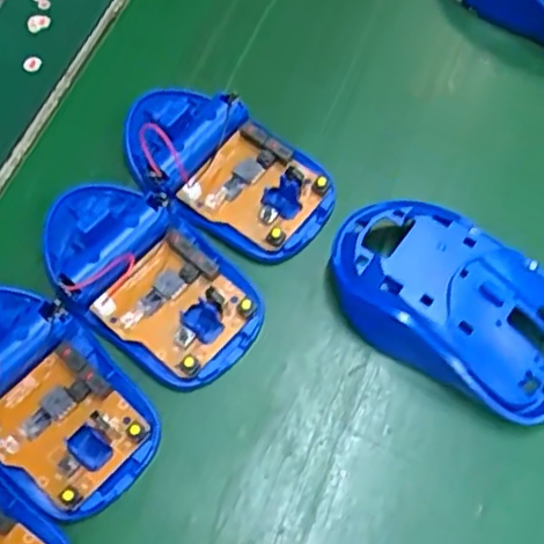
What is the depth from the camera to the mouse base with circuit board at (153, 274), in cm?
29.0
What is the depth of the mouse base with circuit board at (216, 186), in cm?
31.2
